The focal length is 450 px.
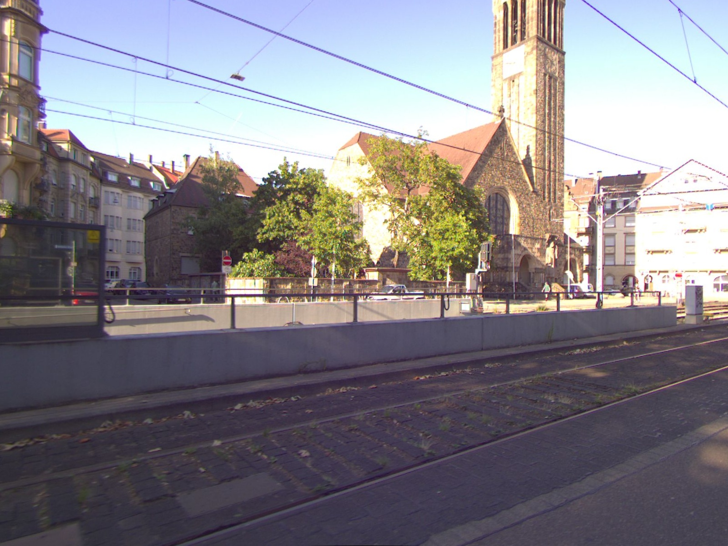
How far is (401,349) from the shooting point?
24.8 ft

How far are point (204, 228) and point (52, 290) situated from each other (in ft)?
133

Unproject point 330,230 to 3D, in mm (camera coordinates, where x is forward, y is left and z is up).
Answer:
(26534, 1976, 2399)

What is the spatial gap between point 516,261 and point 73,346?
4933cm

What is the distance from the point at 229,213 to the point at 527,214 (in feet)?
120

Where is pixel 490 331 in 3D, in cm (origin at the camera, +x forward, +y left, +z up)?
(902, -256, -113)

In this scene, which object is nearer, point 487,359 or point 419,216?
point 487,359

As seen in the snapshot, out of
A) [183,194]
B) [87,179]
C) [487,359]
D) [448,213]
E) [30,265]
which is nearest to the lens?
[30,265]

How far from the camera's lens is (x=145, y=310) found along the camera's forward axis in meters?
12.5

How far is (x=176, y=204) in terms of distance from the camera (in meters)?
47.8

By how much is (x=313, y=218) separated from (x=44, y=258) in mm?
23411

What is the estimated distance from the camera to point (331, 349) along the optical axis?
22.1 ft

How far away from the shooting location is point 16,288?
14.9 feet

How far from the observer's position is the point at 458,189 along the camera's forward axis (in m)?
40.3

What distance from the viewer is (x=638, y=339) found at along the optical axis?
10670 mm

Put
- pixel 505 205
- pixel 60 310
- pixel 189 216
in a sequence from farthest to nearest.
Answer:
1. pixel 505 205
2. pixel 189 216
3. pixel 60 310

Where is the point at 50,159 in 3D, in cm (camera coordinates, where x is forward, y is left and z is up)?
(5741, 3981, 1394)

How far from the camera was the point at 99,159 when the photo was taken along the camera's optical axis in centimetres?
7168

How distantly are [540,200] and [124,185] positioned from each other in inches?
2480

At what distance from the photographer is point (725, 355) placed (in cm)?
857

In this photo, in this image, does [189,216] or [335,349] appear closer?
[335,349]

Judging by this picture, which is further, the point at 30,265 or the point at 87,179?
the point at 87,179

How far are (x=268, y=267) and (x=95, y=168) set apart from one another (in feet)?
168
